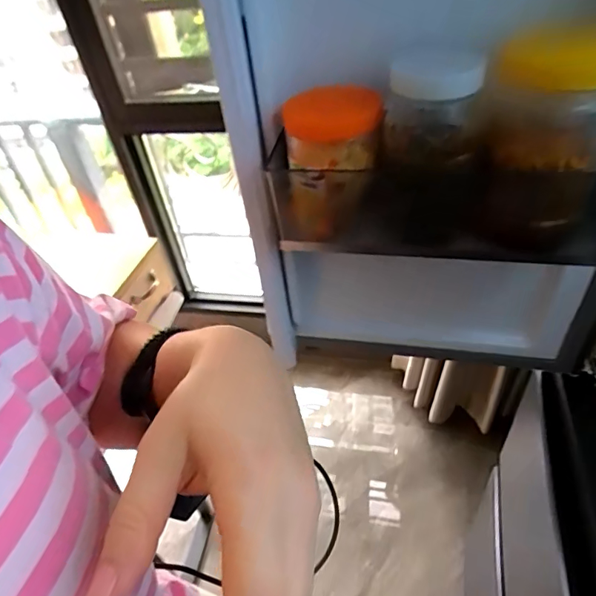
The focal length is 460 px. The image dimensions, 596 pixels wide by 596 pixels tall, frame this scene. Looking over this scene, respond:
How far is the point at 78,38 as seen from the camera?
1.12 m

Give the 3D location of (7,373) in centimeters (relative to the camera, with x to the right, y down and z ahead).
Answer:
(-12.0, 3.1, 18.9)

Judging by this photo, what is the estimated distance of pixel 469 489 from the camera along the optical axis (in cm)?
139.2

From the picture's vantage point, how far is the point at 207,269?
1866mm

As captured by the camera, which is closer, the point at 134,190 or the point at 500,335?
the point at 500,335

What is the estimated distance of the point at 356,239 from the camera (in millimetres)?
434

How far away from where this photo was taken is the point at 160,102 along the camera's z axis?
4.019 feet

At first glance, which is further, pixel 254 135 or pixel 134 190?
pixel 134 190

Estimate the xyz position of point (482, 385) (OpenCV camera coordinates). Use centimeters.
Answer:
(58.3, 27.7, 145.3)

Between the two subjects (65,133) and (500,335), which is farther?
(65,133)

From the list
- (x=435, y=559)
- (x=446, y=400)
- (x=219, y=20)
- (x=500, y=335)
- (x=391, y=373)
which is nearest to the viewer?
(x=219, y=20)

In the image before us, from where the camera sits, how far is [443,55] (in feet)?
1.21

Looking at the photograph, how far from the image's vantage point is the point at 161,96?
1245 millimetres

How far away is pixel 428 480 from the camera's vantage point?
1.47m

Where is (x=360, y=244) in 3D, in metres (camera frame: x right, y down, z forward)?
(0.059, -0.050, 0.436)

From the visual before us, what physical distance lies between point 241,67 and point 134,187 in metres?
1.11

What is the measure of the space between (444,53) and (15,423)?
14.77 inches

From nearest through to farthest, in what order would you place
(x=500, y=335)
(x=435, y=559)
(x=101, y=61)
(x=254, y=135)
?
1. (x=254, y=135)
2. (x=500, y=335)
3. (x=101, y=61)
4. (x=435, y=559)

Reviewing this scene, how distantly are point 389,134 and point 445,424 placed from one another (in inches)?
52.96

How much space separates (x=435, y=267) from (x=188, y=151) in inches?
48.89

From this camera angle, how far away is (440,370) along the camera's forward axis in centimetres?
155.0

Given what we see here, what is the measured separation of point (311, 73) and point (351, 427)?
1319mm

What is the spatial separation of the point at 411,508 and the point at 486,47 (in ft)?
4.68
